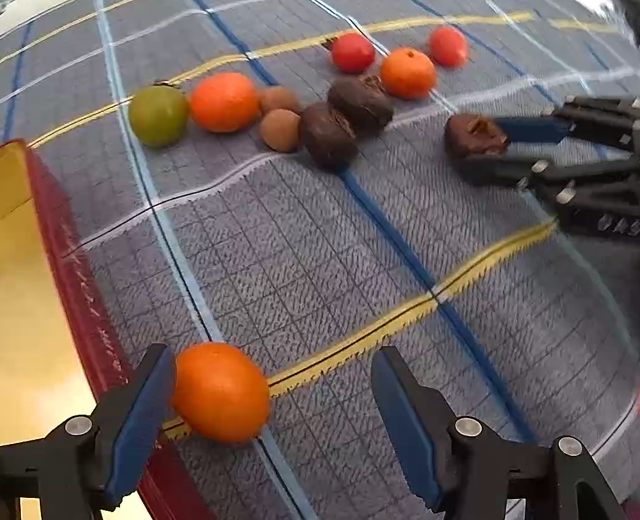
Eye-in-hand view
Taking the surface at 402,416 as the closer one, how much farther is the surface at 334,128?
Close to 9.3 cm.
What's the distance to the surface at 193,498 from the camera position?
11.4 cm.
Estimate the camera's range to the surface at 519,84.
Depth: 25.8 cm.
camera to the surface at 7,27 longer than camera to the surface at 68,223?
Yes.
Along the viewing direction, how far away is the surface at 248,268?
About 17.0 cm from the camera.
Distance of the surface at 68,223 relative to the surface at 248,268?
My estimate is 10.0 cm.
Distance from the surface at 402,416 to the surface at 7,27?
Approximately 73.4 cm.
